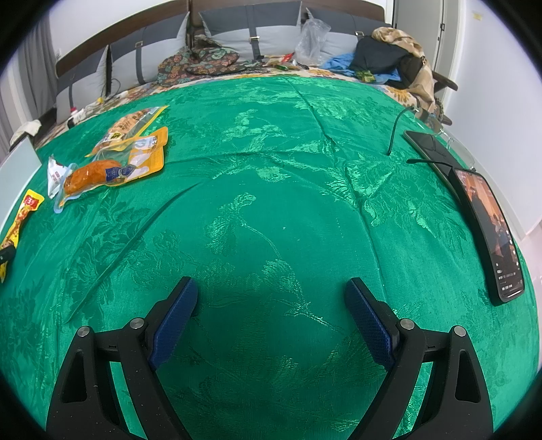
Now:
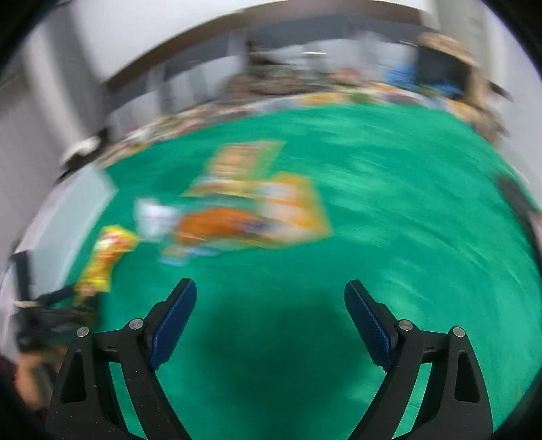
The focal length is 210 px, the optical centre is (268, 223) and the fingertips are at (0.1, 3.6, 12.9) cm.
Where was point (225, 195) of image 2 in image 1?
[109, 151]
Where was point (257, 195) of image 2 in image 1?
[130, 149]
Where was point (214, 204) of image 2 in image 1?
[98, 159]
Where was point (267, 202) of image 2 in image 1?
[135, 153]
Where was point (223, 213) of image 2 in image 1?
[99, 164]
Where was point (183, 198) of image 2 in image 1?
[85, 159]
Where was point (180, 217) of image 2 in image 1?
[72, 173]
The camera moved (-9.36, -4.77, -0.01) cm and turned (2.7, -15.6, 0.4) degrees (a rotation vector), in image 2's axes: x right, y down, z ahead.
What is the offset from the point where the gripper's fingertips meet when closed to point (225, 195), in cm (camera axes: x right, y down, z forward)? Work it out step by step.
Match in image 1: (109, 151)
Lens distortion: too large to triangulate
Depth ≈ 25.7 cm
Right of the camera ≈ -5.3 cm
Down from the camera ≈ -3.6 cm
From the fingertips = (right, down, depth) - fingertips = (-5.3, -3.6, 25.7) - (0.1, 3.6, 12.9) = (-5.4, -7.2, 12.8) cm
Between the fingers? no
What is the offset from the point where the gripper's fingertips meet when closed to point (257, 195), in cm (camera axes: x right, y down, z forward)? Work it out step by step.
Match in image 1: (130, 149)
Lens distortion: too large to triangulate
Depth ≈ 24.5 cm
Right of the camera = (x - centre x) * depth / focal length = (257 - 268) * 24.5 / 210 = -1.3 cm
Down from the camera = (y - centre y) * depth / focal length = (195 - 223) * 24.5 / 210 = -3.3 cm
From the fingertips = (right, down, depth) - fingertips = (-1.3, -3.3, 24.5) - (0.1, 3.6, 12.9) = (-1.4, -6.9, 11.6) cm
Between the fingers? no
